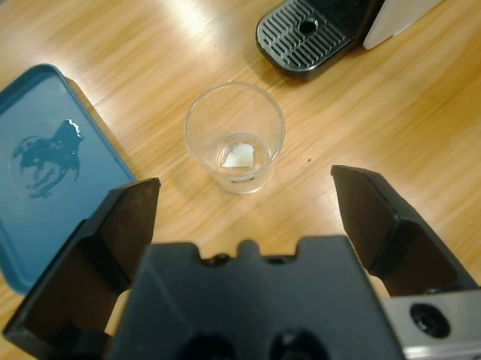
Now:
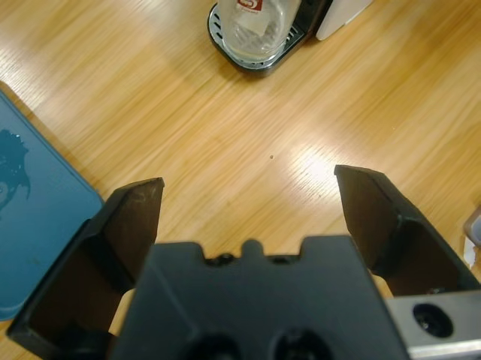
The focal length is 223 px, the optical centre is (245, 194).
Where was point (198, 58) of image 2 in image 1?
[244, 65]
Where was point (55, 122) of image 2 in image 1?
[110, 116]
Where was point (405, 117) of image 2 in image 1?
[464, 128]
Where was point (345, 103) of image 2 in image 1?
[394, 110]
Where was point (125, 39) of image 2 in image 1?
[181, 49]
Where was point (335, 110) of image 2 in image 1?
[382, 116]
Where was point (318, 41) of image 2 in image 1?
[365, 50]
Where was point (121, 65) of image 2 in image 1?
[174, 70]
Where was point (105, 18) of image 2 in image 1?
[166, 31]
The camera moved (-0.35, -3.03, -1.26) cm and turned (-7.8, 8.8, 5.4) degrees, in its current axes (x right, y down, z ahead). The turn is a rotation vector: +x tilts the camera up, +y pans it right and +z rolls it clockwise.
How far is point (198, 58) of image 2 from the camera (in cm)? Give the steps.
Match in image 1: (244, 65)
Lens distortion: small
Corrected for the turn = (244, 65) rotated by (7.8, -8.8, -5.4) degrees = (192, 20)
Disparity in y = 20 - 58 = -38 px
Pixels from centre = 20 - 194 = -174 px
Depth = (focal length * move down - pixels from centre * move ahead) / disparity = (223 * (-3.03) - (-174) * (-1.26)) / (-38) = (-675.69 - 219.24) / (-38) = -894.93 / (-38) = 23.6 cm
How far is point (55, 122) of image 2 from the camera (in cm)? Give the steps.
Match in image 1: (110, 116)
Lens distortion: small
Corrected for the turn = (110, 116) rotated by (7.8, -8.8, -5.4) degrees = (37, 85)
Disparity in y = 85 - 122 = -37 px
Pixels from centre = 85 - 194 = -109 px
Depth = (focal length * move down - pixels from centre * move ahead) / disparity = (223 * (-3.03) - (-109) * (-1.26)) / (-37) = (-675.69 - 137.34) / (-37) = -813.03 / (-37) = 22.0 cm
